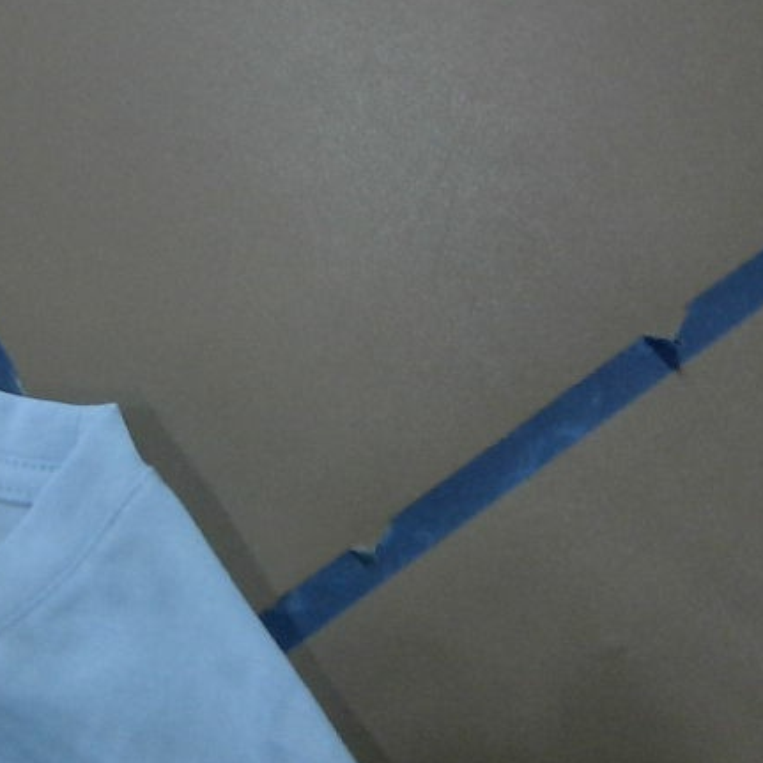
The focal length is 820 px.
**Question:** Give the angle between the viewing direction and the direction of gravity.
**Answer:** 18°

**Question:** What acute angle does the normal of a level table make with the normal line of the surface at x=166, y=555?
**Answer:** 2°

